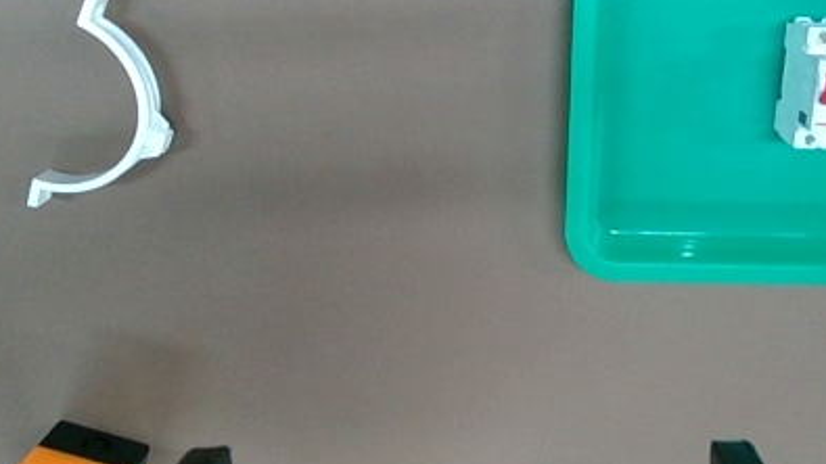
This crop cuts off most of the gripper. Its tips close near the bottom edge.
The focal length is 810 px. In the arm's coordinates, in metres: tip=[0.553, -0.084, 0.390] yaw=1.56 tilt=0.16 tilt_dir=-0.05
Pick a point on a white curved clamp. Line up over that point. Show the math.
White curved clamp: pixel (151, 141)
Spot straight below the gripper: (507, 95)
Offset right in the image: about -0.234 m
Offset up in the image: about -0.025 m
Image right, in the arm's axes = (cos(yaw), sin(yaw)) = (cos(1.56), sin(1.56)) = (0.011, 1.000)
Image up, in the arm's axes = (-sin(yaw), cos(yaw)) = (-1.000, 0.011)
Move = offset right * image right + offset up * image up = -0.234 * (0.011, 1.000) + (-0.025) * (-1.000, 0.011) = (0.022, -0.234) m
Target = tip + move = (0.553, -0.084) + (0.022, -0.234) = (0.575, -0.318) m
Length of the move = sqrt(0.022^2 + (-0.234)^2) = 0.235 m
Lined up before moving (within 0.02 m)? 0.235 >= 0.02, so no
